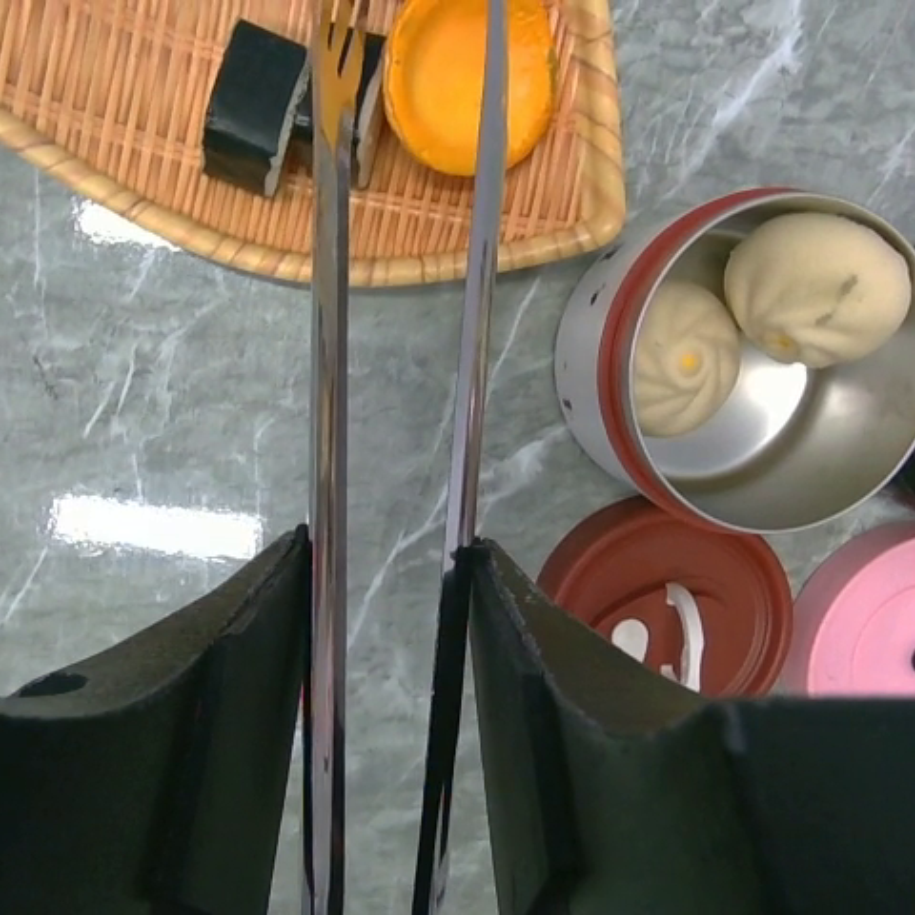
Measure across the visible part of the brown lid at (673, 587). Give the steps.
Actual size ≈ 10.9 cm
Edge pixels: (566, 536), (788, 642)
Size in pixels = sqrt((788 - 566)^2 + (642 - 536)^2) = 246 px
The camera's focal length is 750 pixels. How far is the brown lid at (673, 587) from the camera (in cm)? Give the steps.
Depth = focal length * actual size / size in pixels = 750 * 10.9 / 246 = 33.2 cm
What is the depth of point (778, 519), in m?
0.258
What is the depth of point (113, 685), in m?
0.074
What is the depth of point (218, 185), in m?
0.266
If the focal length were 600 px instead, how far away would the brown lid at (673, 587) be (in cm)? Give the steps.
Depth = focal length * actual size / size in pixels = 600 * 10.9 / 246 = 26.6 cm
